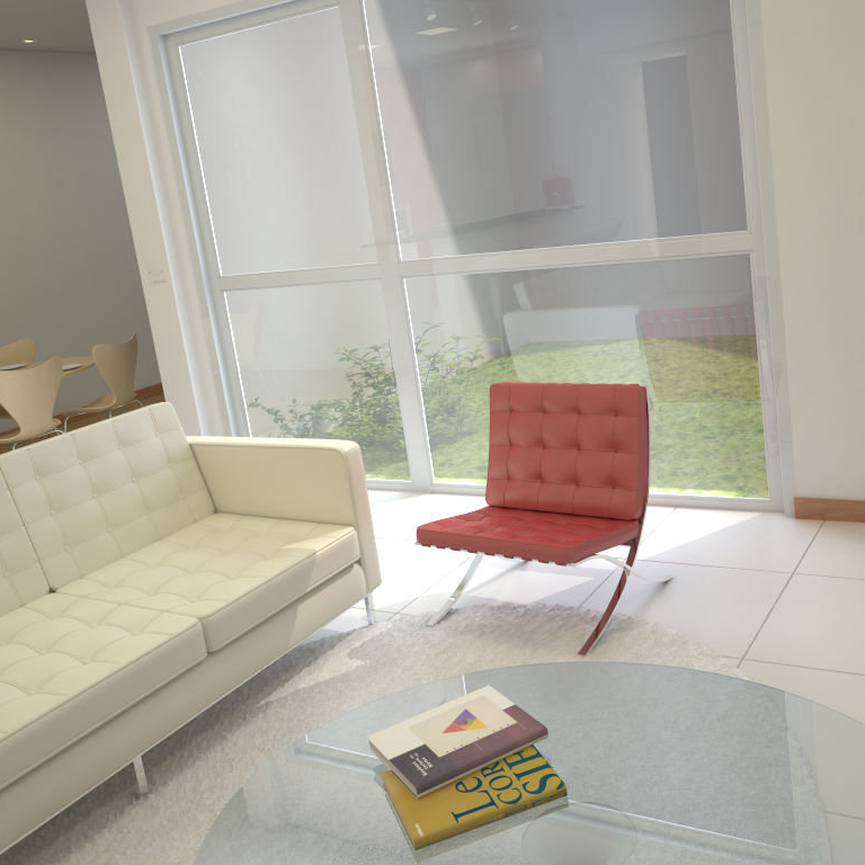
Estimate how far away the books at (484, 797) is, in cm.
208.3
